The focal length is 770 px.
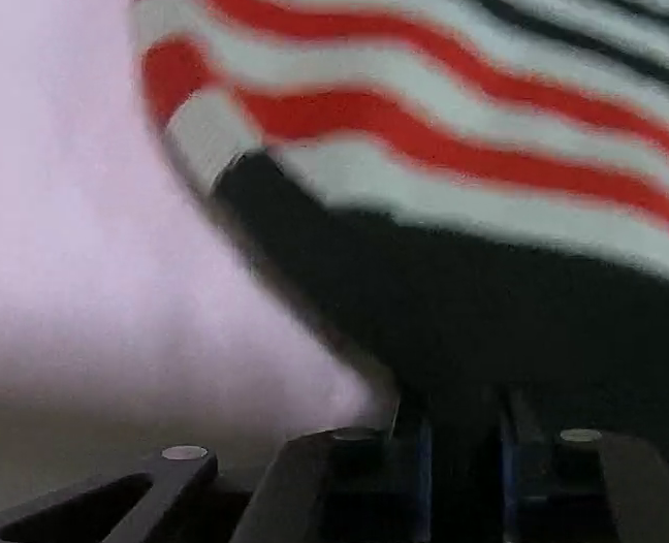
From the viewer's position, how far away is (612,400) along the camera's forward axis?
185mm

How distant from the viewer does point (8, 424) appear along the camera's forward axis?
13.2cm

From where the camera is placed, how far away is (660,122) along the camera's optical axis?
9.76 inches

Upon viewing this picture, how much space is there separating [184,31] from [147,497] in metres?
0.127

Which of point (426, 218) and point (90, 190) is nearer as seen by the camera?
point (90, 190)

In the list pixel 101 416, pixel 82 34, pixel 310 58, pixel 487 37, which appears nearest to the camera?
pixel 101 416

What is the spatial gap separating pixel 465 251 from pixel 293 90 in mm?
58

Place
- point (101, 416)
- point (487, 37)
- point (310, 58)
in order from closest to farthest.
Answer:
point (101, 416)
point (310, 58)
point (487, 37)

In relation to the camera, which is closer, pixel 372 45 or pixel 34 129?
pixel 34 129

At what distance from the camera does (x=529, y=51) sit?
0.765 feet

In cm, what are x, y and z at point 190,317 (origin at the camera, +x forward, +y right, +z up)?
(15.4, -2.9, -0.9)

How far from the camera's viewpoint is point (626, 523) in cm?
7.7

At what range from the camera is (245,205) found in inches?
6.69

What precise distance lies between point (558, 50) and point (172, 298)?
15.8 cm

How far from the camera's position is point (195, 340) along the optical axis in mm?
153

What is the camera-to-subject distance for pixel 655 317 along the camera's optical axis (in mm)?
206

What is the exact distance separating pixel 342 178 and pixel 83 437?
0.086 m

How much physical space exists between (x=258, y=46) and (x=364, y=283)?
0.218 ft

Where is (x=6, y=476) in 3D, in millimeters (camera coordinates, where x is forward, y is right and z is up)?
(128, -61, -37)

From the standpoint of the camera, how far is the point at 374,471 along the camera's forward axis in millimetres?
104

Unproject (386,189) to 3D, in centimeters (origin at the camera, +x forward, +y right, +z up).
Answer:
(18.7, 1.3, 2.0)

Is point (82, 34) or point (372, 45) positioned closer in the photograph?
point (82, 34)

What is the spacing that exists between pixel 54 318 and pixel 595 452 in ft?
0.329
